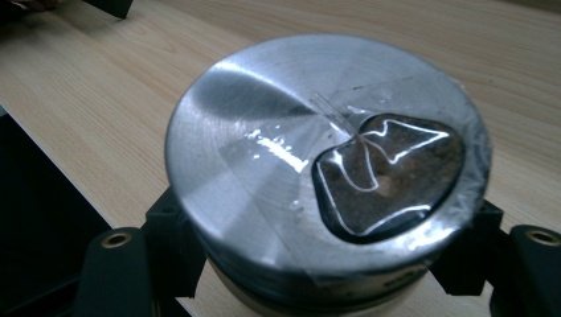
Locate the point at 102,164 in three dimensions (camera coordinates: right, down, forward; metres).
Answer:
(-0.113, 0.004, 0.182)

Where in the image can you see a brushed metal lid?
(311, 144)

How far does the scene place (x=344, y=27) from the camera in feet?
0.841

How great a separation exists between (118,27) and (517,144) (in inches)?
13.70

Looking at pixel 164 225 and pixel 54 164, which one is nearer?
pixel 164 225

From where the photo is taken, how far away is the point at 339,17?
0.266 m

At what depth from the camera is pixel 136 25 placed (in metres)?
0.285

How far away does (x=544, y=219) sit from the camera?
14.3 cm

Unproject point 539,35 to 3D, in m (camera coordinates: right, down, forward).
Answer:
(0.208, -0.100, 0.231)

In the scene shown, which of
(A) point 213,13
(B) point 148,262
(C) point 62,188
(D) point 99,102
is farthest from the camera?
(A) point 213,13

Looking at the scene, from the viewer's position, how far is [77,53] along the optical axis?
0.262 m

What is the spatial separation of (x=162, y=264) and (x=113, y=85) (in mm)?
207

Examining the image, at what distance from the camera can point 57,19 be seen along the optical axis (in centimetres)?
30.4

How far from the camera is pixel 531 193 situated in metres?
0.152

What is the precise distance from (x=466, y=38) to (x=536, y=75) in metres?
0.058

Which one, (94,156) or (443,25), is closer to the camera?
(94,156)

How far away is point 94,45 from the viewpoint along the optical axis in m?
0.268

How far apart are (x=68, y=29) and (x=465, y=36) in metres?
0.373
